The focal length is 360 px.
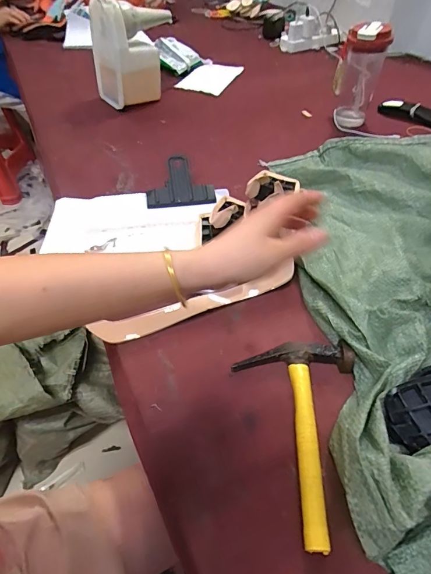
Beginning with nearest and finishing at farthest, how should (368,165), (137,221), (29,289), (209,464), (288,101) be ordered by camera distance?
(29,289)
(209,464)
(137,221)
(368,165)
(288,101)

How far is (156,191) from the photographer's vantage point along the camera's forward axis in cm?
62.8

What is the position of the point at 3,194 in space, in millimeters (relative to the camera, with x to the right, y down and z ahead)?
(-1021, -444, 1746)

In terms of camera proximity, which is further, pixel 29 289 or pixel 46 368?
pixel 46 368

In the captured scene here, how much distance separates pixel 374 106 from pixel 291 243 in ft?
2.445

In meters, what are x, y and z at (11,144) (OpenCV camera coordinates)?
(-1.055, -0.739, 1.877)

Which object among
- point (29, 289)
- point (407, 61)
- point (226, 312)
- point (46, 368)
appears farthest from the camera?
point (407, 61)

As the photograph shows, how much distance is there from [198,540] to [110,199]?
1.660ft

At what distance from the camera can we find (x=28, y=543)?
1.209 ft

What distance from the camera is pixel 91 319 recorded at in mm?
320

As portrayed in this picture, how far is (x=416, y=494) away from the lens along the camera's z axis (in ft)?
0.873

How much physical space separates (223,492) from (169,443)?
72mm

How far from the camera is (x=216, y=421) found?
38.5 cm

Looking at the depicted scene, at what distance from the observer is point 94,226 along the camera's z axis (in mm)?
598

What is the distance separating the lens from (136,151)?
2.419 feet

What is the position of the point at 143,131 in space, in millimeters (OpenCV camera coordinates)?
(-162, -350, 819)

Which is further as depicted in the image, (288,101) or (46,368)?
(288,101)

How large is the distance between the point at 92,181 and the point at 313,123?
529mm

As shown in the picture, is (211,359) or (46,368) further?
(46,368)

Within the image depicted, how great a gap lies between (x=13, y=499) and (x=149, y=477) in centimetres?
18.9

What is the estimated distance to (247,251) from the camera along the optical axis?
0.314 metres

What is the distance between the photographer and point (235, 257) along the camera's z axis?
12.27 inches

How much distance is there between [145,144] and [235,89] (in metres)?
0.360
